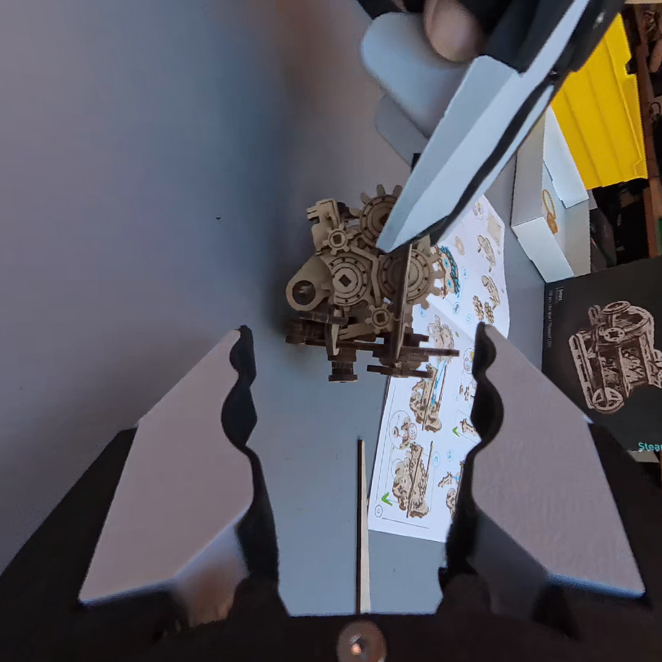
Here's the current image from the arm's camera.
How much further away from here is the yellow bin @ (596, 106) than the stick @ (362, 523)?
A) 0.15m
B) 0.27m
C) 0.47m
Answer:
B) 0.27m
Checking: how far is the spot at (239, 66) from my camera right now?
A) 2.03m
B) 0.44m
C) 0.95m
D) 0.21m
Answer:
D) 0.21m
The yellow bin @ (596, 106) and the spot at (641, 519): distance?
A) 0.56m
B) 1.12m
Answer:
A) 0.56m
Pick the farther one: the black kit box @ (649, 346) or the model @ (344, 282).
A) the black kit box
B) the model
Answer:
A) the black kit box
